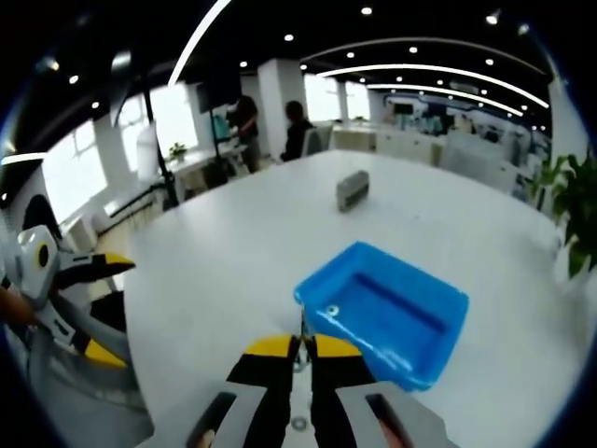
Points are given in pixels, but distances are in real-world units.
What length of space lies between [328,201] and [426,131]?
17.206 ft

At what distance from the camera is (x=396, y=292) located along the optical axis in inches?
9.21

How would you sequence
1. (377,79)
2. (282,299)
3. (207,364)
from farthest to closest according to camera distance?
1. (377,79)
2. (282,299)
3. (207,364)

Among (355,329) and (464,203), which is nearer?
(355,329)

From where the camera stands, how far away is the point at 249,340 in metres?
0.21

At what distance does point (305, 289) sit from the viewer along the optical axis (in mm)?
212

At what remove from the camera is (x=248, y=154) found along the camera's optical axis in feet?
7.72

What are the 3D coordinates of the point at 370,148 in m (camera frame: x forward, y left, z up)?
(3.162, -1.258, 1.602)

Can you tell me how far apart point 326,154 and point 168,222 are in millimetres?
840

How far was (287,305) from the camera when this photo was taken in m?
0.25

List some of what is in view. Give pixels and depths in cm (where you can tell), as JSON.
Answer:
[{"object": "container", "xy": [392, 318], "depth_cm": 21.0}, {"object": "tweezers", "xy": [303, 327]}]

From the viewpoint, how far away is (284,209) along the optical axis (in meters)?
0.49

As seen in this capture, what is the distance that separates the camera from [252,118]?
6.636 feet

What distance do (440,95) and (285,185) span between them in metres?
6.10

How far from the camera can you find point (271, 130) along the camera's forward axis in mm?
3746

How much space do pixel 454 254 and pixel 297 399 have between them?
34.3 cm

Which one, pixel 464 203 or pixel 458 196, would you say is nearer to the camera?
pixel 464 203

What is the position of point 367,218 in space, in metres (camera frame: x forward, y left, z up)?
(0.411, -0.143, 0.040)
